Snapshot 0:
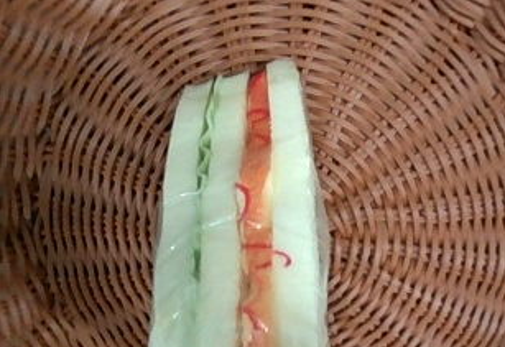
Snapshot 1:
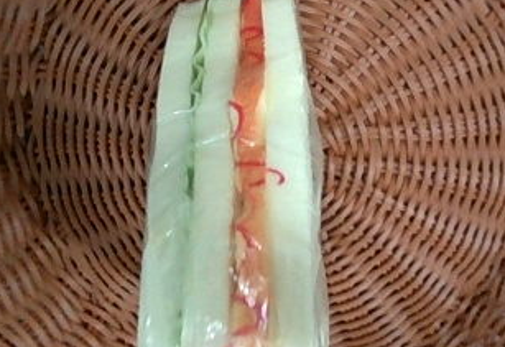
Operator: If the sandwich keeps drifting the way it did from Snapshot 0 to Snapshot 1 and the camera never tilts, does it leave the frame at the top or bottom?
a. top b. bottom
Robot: a.
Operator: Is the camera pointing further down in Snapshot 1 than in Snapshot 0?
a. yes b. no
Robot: a.
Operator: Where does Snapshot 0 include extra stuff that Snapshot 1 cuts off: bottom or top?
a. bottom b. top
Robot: b.
